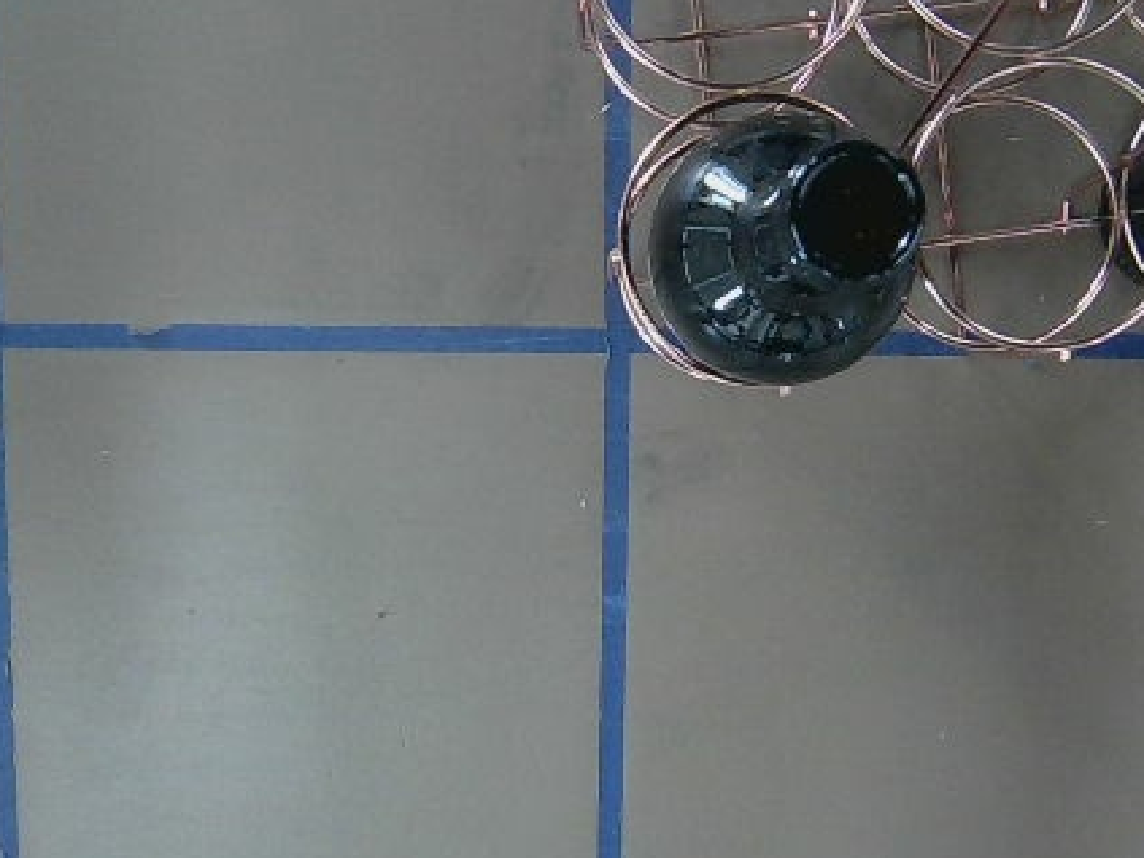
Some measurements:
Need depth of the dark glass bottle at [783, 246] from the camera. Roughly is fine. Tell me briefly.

Close to 10in.

